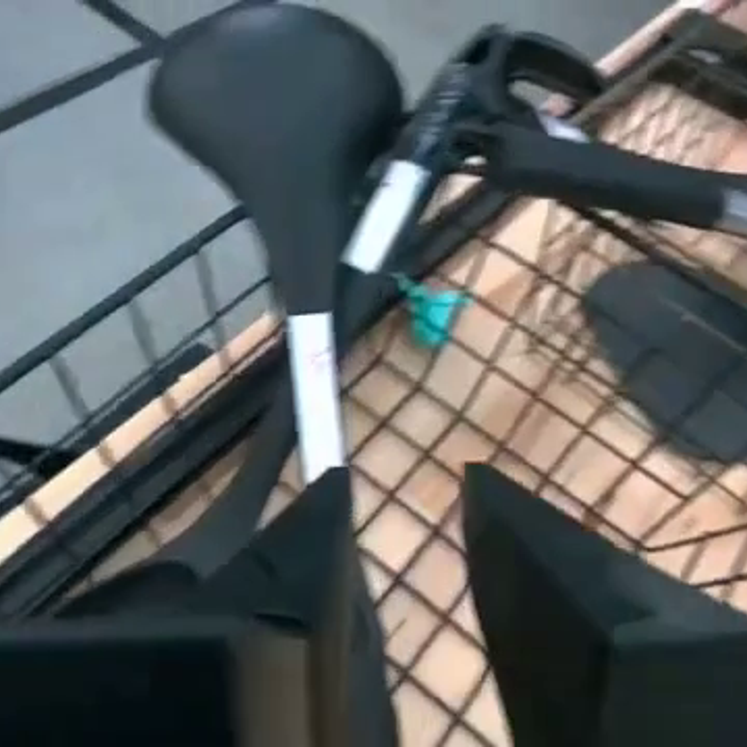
> What's the along-axis gap between the gripper tips and the white label at 397,196?
(1) 9cm
(2) 13cm
(2)
